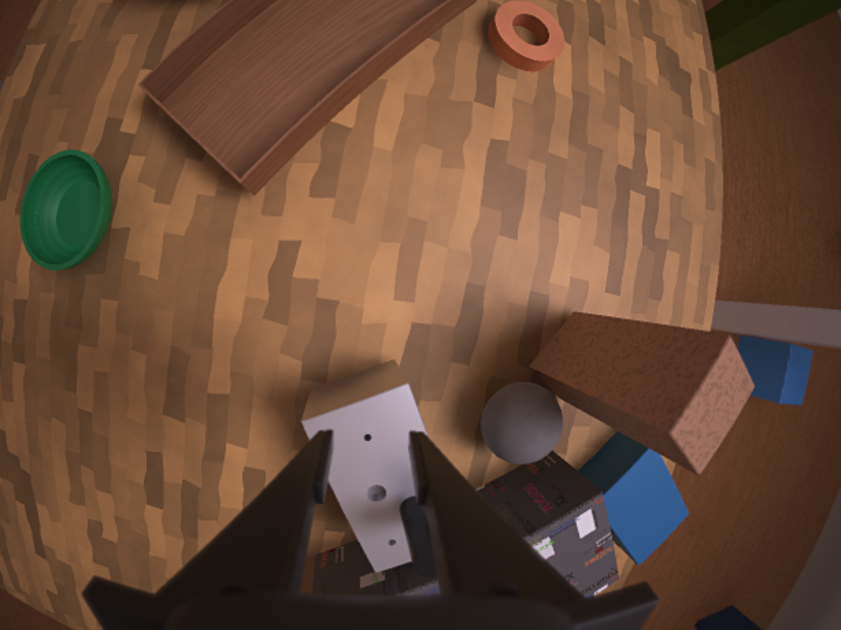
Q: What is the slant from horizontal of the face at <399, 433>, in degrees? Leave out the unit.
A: 0
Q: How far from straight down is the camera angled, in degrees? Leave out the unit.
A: 11
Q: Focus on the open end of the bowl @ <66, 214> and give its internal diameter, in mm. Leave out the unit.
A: 79
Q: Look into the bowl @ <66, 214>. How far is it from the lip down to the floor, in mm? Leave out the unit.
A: 27
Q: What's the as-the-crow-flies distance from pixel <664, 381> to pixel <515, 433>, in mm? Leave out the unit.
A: 100
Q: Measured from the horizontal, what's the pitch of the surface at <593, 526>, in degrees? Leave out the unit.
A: 0
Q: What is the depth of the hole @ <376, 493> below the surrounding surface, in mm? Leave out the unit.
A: 9
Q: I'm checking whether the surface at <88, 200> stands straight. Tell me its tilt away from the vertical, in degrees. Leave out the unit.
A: 90
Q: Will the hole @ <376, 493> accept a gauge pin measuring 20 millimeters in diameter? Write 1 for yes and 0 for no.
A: 0
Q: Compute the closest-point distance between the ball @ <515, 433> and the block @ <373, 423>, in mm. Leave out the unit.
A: 37
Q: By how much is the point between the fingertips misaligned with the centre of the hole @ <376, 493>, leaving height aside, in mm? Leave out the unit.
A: 68
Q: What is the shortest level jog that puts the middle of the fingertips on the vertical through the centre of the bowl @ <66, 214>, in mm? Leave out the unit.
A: 239
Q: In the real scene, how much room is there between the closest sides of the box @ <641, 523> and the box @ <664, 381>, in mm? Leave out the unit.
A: 68
